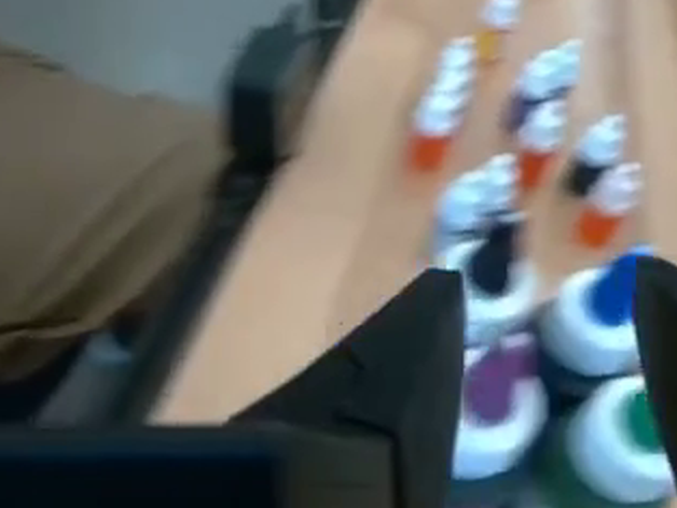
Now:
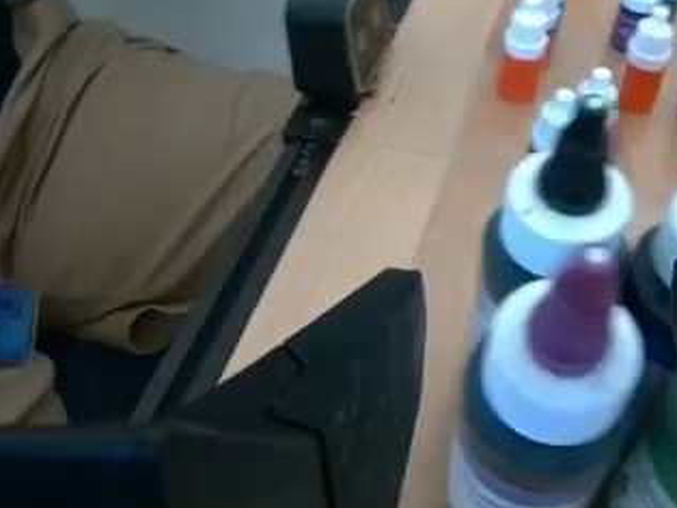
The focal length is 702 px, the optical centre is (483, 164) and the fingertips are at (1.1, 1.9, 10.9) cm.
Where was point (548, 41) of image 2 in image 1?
[455, 122]
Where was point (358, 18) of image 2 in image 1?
[289, 91]
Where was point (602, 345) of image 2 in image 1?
[507, 406]
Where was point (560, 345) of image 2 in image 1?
[481, 402]
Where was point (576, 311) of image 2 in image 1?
[492, 378]
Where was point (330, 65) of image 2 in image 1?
[260, 130]
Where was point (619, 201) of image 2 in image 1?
[526, 287]
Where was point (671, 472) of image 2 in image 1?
[560, 501]
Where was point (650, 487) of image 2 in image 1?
out of view
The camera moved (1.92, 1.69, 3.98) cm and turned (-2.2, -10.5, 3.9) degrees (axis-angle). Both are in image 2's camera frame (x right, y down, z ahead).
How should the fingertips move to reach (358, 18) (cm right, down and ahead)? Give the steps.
Same point in image 1: (289, 91)
Lens distortion: small
Without the rotation = (289, 91) rotated by (2.2, 10.5, -3.9) degrees = (416, 75)
Shift in x = 416 - 358 = 58 px
Pixels from centre = 416 - 483 = -67 px
Depth = (focal length * move right - pixels from centre * move ahead) / shift = (702 * 1.92 - (-67) * 3.98) / 58 = (1347.84 - (-266.66)) / 58 = 1614.5 / 58 = 27.8 cm
Right of the camera = (x - centre x) * depth / focal length = (358 - 483) * 27.8 / 702 = -5.0 cm
Down from the camera = (y - centre y) * depth / focal length = (18 - 164) * 27.8 / 702 = -5.8 cm
Offset = (right, down, depth) - fingertips = (-5.0, -5.8, 27.8) - (1.1, 1.9, 10.9) = (-6.1, -7.7, 16.9) cm
Is that point where the fingertips would close? no
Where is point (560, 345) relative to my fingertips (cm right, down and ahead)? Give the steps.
Same point in image 1: (481, 402)
Lens distortion: small
Without the rotation = (481, 402) rotated by (2.2, 10.5, -3.9) degrees = (626, 372)
Shift in x = 626 - 560 = 66 px
Pixels from centre = 626 - 483 = 143 px
Depth = (focal length * move right - pixels from centre * move ahead) / shift = (702 * 1.92 - 143 * 3.98) / 66 = (1347.84 - 569.14) / 66 = 778.7 / 66 = 11.8 cm
Right of the camera = (x - centre x) * depth / focal length = (560 - 483) * 11.8 / 702 = 1.3 cm
Down from the camera = (y - centre y) * depth / focal length = (345 - 164) * 11.8 / 702 = 3.0 cm
Offset = (right, down, depth) - fingertips = (1.3, 3.0, 11.8) - (1.1, 1.9, 10.9) = (0.2, 1.1, 0.9) cm
Is that point where the fingertips would close? maybe
